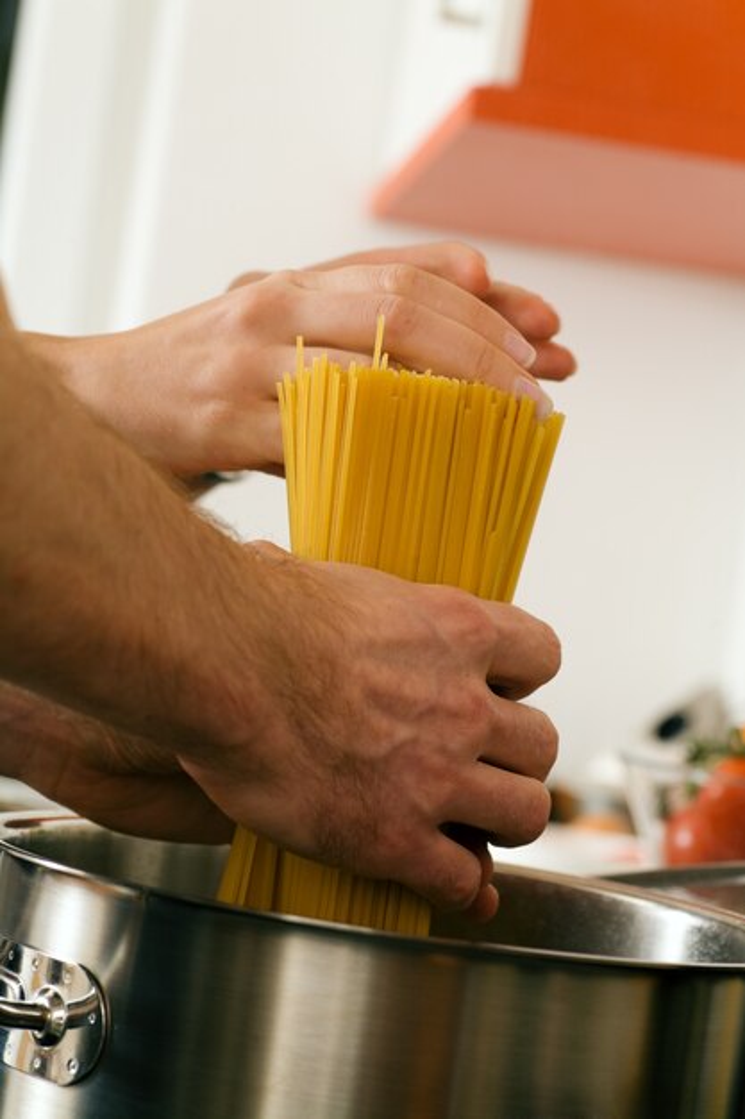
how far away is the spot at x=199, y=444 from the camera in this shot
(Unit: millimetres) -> 1243mm.
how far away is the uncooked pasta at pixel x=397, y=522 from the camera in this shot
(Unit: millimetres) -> 998mm.
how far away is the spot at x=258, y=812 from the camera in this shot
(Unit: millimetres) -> 941mm.
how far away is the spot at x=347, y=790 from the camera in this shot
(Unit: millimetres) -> 945mm.
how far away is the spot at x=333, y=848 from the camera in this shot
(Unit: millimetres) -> 953mm.
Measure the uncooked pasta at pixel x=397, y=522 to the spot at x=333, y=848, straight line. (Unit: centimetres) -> 12.1cm.
